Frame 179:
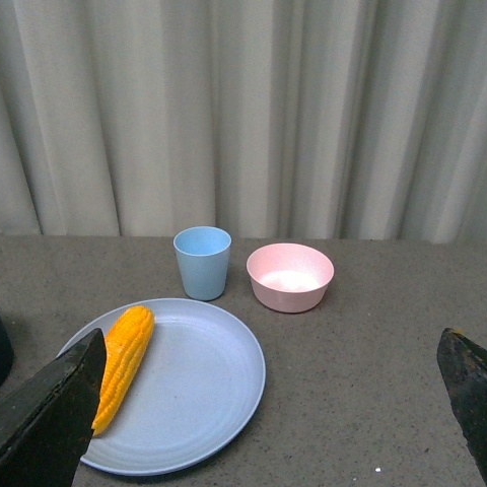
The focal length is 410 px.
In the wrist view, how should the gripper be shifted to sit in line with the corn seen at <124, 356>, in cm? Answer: Left by 11.8 cm; down by 23.3 cm.
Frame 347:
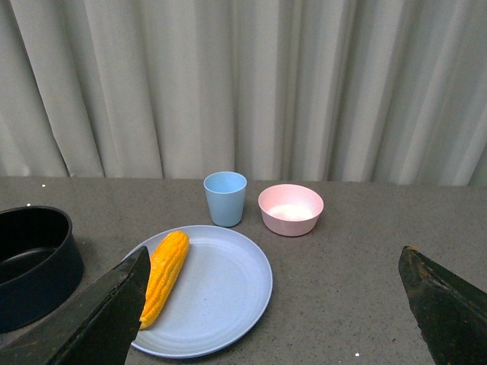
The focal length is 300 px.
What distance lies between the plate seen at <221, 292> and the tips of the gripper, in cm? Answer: Approx. 35.3 cm.
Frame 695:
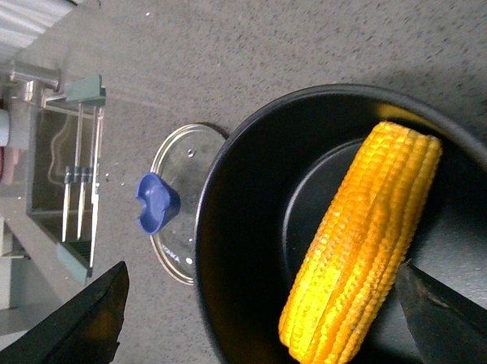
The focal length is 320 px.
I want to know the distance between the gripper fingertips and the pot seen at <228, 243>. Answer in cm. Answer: Approx. 13.2 cm.
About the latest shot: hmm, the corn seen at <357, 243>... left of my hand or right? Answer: Right.
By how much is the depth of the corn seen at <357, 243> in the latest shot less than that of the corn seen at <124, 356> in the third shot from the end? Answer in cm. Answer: 23.9 cm.
